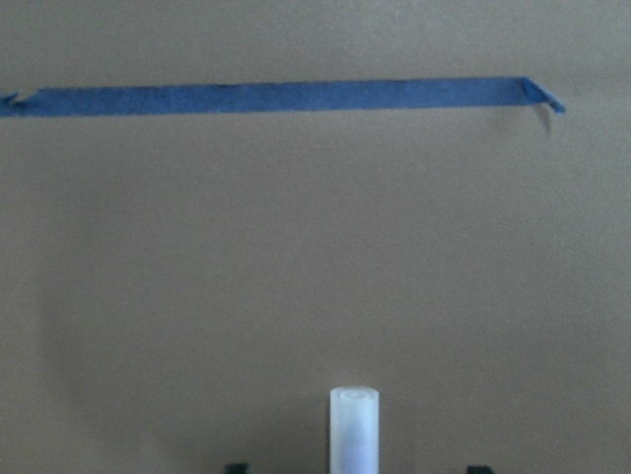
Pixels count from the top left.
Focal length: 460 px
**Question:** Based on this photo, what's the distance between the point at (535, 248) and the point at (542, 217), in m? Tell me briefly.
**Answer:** Close to 0.011 meters.

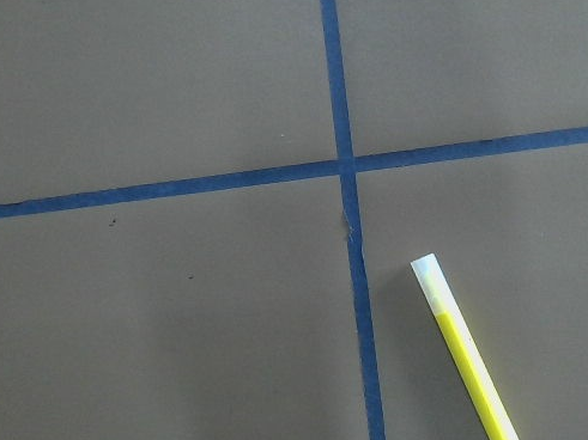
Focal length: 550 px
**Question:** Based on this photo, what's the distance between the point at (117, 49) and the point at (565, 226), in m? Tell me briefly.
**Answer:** Close to 0.314 meters.

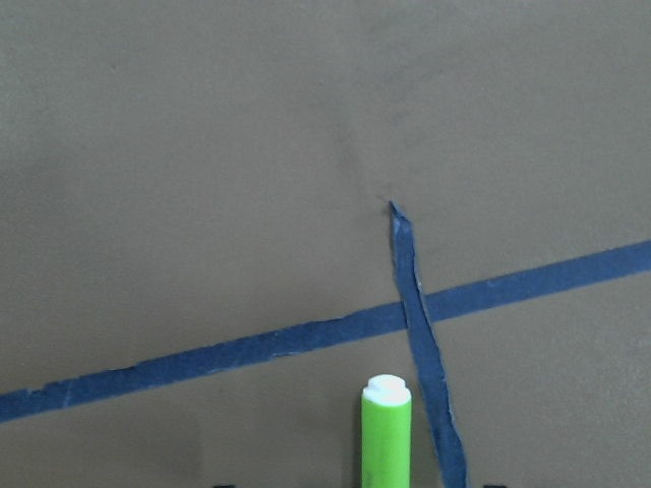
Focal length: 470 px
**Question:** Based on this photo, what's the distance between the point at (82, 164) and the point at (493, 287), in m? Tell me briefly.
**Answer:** Close to 0.148 meters.

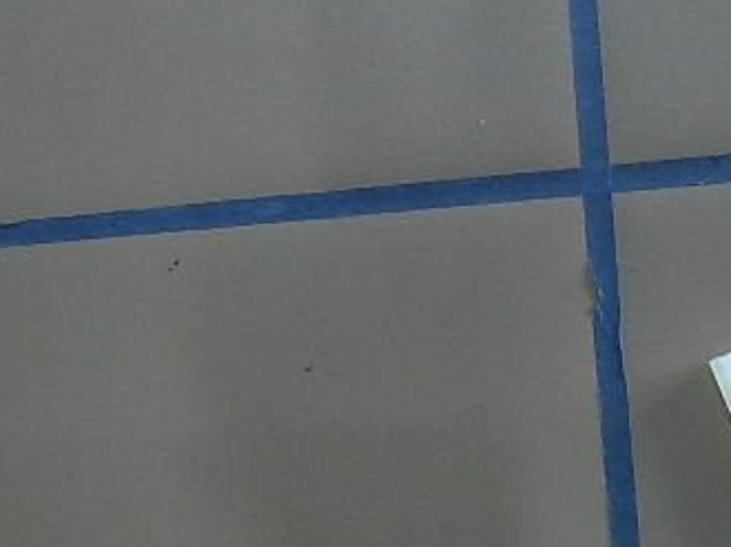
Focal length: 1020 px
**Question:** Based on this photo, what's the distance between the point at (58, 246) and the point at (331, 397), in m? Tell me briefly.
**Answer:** Close to 0.122 meters.

